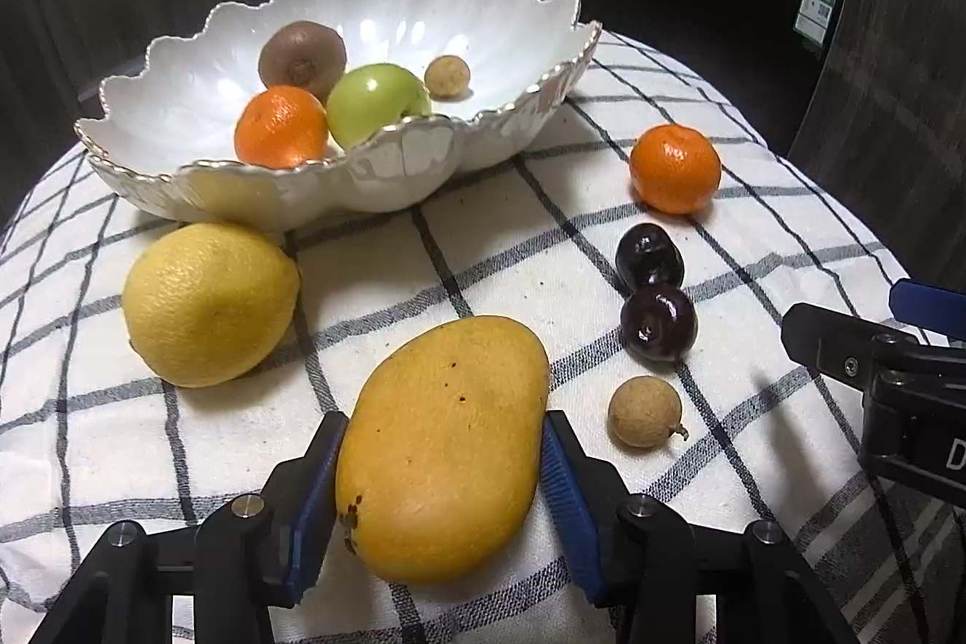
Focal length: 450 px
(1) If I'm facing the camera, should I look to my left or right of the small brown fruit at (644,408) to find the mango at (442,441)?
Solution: Right
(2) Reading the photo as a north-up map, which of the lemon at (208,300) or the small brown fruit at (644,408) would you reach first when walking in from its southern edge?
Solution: The small brown fruit
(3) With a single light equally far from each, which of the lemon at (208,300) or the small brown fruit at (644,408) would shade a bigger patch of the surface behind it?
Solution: The lemon
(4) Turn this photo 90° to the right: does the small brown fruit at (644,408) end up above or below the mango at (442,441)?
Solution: Below
